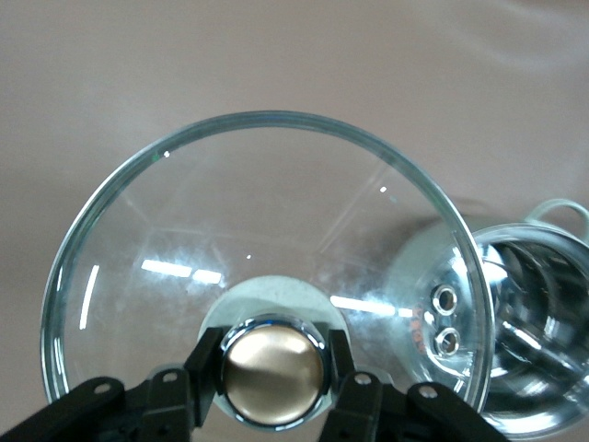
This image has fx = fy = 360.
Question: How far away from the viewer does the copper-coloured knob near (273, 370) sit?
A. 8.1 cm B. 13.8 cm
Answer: B

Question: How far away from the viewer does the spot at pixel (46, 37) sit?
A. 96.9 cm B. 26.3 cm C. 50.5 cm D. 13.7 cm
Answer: C

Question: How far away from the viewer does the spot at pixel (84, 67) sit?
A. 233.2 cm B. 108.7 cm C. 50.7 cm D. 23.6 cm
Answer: C

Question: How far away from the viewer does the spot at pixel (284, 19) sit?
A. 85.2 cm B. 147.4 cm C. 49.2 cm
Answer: C

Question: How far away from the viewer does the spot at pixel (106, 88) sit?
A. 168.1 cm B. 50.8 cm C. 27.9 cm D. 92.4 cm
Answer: B

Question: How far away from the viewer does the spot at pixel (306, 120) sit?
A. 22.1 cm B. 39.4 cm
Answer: A

